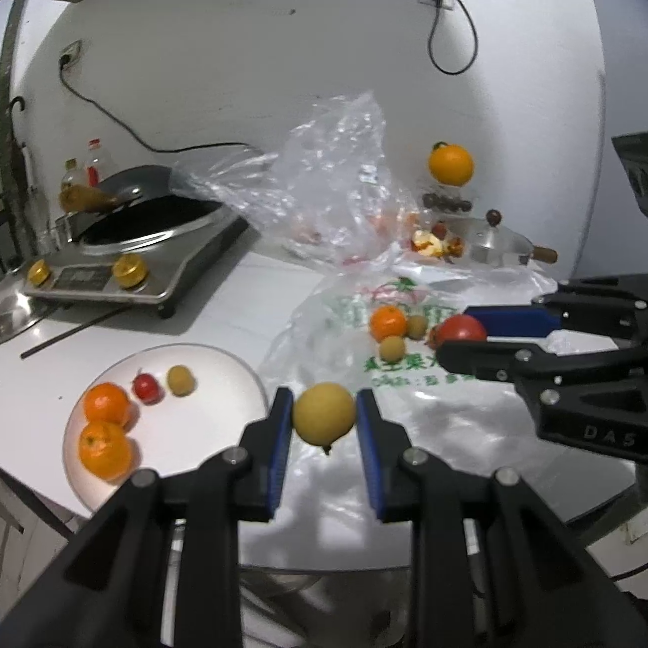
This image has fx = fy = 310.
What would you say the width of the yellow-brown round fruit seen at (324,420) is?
About 0.023 m, judging by the image.
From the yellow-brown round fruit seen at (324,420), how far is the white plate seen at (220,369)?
It comes to 0.175 m.
